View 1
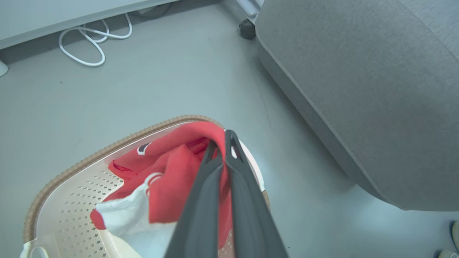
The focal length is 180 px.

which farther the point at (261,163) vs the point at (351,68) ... point at (261,163)
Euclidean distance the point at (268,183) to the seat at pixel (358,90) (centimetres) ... 28
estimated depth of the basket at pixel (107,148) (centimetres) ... 25
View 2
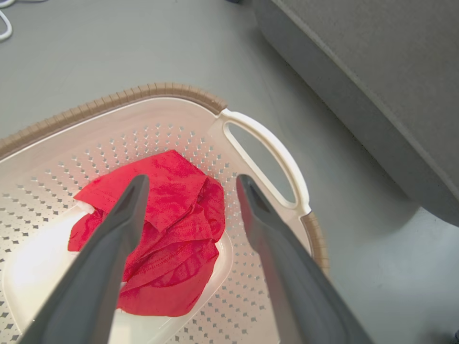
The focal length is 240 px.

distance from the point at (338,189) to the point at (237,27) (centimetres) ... 36
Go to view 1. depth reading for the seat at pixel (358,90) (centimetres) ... 30
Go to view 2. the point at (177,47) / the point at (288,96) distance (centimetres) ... 22
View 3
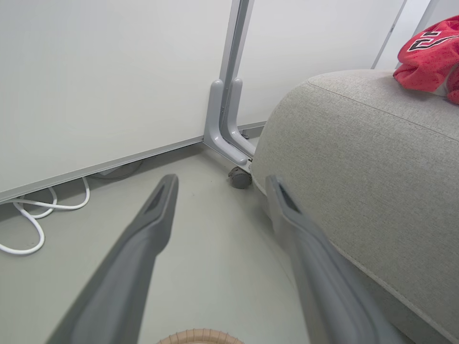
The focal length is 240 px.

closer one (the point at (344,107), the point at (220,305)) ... point at (344,107)
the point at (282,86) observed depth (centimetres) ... 83
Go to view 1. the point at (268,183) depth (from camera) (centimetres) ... 44
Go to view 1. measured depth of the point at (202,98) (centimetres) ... 49
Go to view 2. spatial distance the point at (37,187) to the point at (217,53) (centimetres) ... 36
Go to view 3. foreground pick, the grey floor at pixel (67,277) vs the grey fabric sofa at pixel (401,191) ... grey fabric sofa
